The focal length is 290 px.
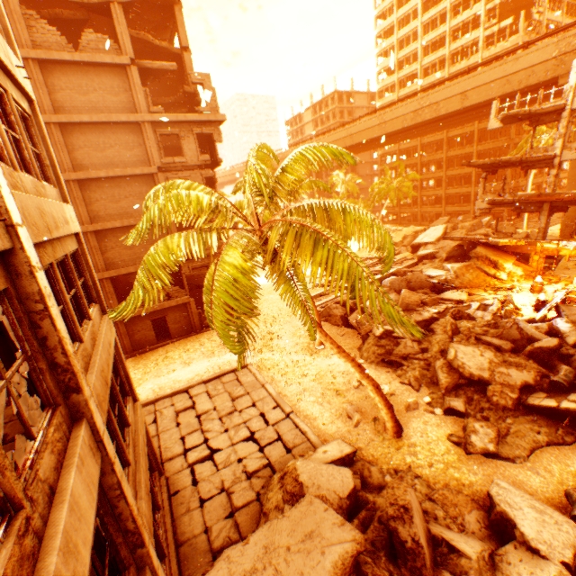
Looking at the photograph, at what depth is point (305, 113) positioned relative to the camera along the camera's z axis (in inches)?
3059

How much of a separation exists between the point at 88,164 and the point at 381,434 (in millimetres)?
21901

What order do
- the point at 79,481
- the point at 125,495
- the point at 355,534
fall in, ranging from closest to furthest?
the point at 79,481 < the point at 125,495 < the point at 355,534

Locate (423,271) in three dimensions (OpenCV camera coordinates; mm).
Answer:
(11956, -1470, 25422)

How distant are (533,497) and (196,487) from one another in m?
9.94

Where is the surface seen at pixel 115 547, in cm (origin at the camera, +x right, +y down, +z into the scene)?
(-252, 380, 421)

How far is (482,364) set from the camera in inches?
477

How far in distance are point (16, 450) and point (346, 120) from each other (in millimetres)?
79348

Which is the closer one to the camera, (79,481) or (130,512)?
(79,481)

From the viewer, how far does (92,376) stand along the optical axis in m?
4.92

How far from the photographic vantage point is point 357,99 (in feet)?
227

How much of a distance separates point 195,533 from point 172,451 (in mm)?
3556

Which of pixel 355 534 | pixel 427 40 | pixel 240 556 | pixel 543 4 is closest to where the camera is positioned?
pixel 355 534

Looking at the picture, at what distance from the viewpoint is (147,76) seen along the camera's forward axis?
63.8ft

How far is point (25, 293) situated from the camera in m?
3.34

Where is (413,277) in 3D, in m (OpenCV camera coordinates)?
(10.08, -0.83, 23.12)

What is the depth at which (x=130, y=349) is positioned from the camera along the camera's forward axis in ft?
69.2

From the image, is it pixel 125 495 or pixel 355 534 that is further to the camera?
pixel 355 534

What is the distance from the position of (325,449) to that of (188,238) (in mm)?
8359

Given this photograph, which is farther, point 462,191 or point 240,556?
point 462,191

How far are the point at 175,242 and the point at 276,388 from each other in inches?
371

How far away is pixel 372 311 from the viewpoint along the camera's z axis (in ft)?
23.9

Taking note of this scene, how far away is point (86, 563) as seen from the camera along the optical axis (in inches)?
108
